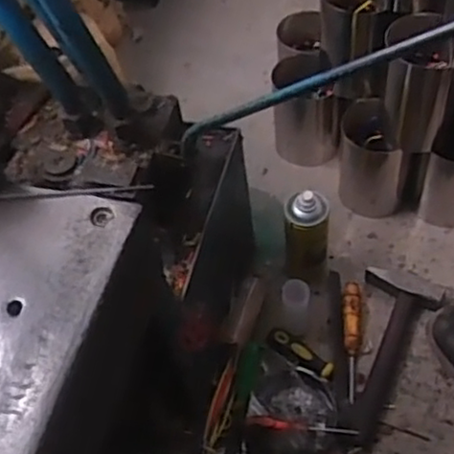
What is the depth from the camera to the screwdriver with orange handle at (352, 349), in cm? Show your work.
Opposite edges: (352, 281), (352, 403)
Real size across the view ≈ 17.8 cm
Size in the image = 403 − 281 = 122 px
Focal length ≈ 660 px
Depth = focal length × real size / size in the image = 660 × 17.8 / 122 = 96.3 cm
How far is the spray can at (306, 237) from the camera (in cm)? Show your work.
Opposite edges: (306, 189), (306, 283)
Real size across the view ≈ 14.0 cm
Size in the image = 283 − 189 = 94 px
Depth = focal length × real size / size in the image = 660 × 14.0 / 94 = 98.3 cm
